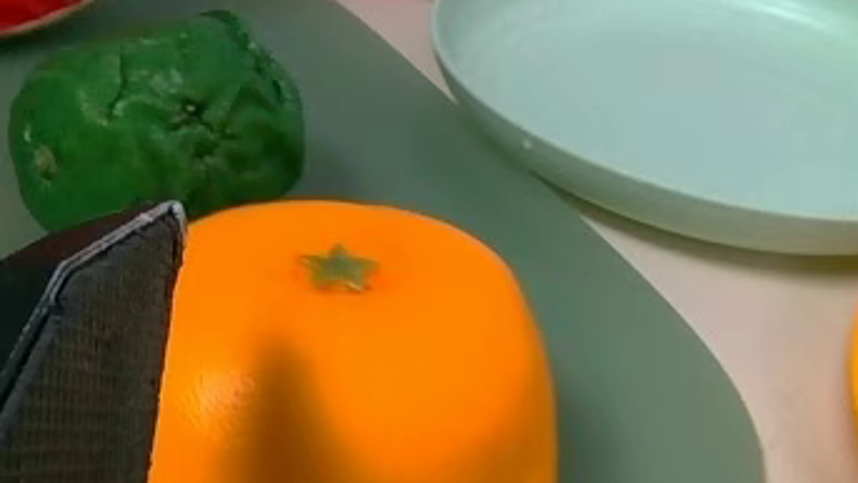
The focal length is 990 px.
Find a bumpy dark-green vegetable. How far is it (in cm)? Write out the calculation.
Position in the image: (181, 113)
Edge pixels: (14, 158), (297, 92)
Size in the image = √((297 - 14)² + (158 - 92)²) = 291 px
Physical size ≈ 6.2 cm
Distance from the camera = focal length × physical size / size in the image = 990 × 6.2 / 291 = 21.1 cm
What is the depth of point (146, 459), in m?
0.089
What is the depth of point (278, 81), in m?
0.225
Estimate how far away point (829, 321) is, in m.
0.237
